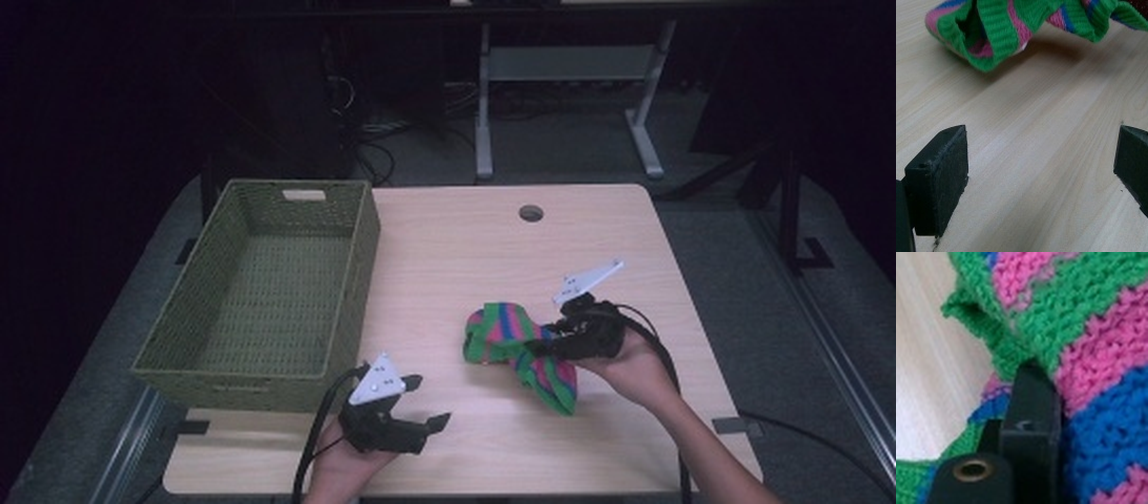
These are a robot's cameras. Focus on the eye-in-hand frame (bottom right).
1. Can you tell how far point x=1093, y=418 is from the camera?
8.1 cm
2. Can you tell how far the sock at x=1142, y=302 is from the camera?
8.0 cm
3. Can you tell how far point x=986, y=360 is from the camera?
19.8 cm
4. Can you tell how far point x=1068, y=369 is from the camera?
8.4 cm
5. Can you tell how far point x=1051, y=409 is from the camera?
8.1 cm
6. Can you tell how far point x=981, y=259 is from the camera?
9.4 cm
